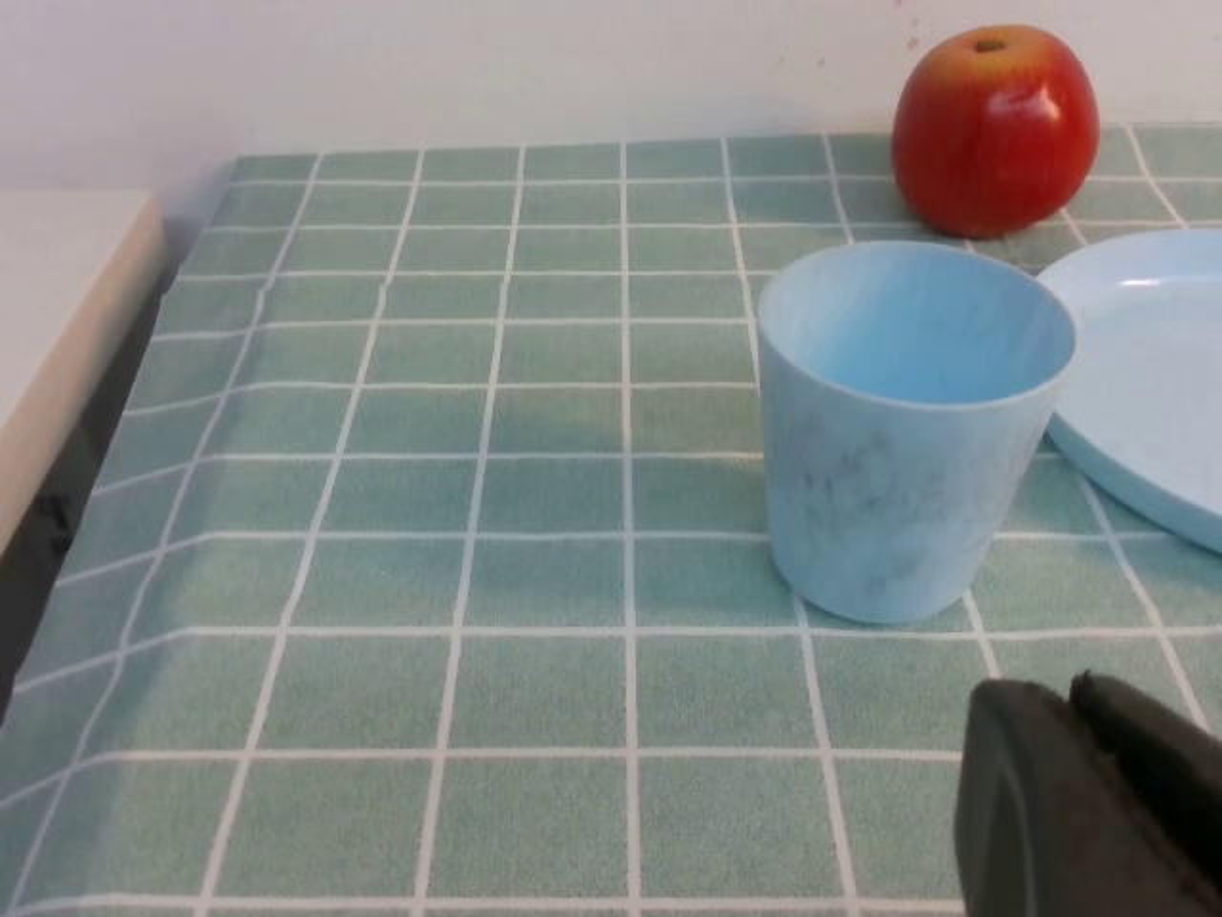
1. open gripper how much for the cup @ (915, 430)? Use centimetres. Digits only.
7.0
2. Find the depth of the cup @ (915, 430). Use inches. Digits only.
10.9
